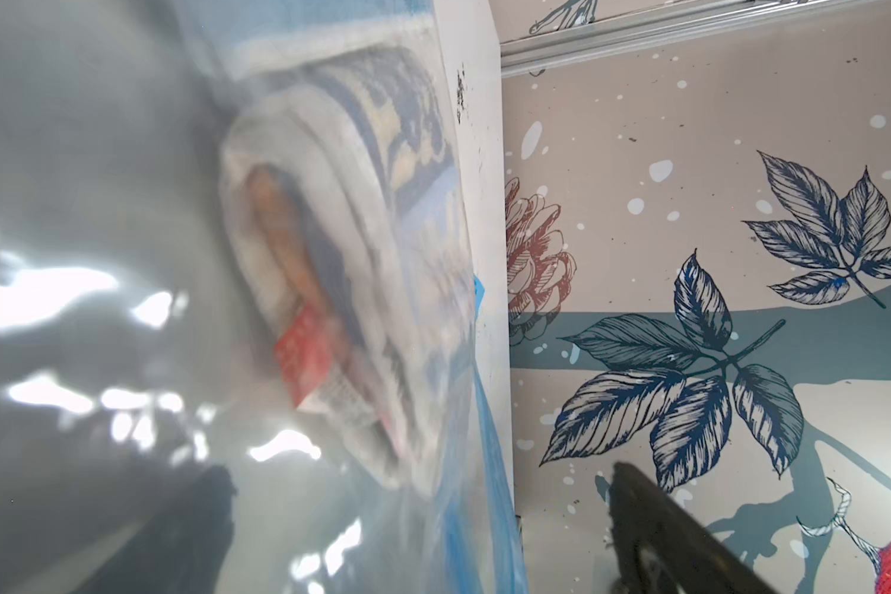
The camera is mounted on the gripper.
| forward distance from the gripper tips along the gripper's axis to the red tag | 4.1 cm. |
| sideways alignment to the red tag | 3.7 cm left. |
